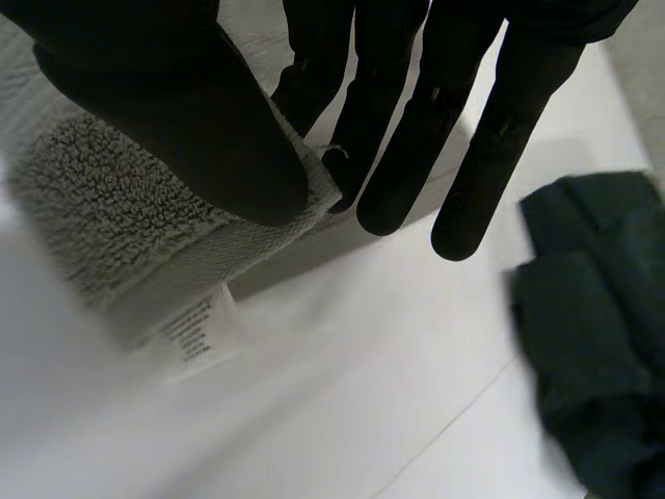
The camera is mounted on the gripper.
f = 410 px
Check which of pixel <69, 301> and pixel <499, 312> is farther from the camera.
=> Pixel <499, 312>.
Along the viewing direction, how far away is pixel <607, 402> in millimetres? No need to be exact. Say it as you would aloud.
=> Two hundred eighty-six millimetres.
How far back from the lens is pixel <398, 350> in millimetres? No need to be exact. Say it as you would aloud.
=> Two hundred forty-one millimetres.
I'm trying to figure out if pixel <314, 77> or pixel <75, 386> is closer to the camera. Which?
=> Pixel <314, 77>.
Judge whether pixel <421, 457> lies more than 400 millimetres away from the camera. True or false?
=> False.
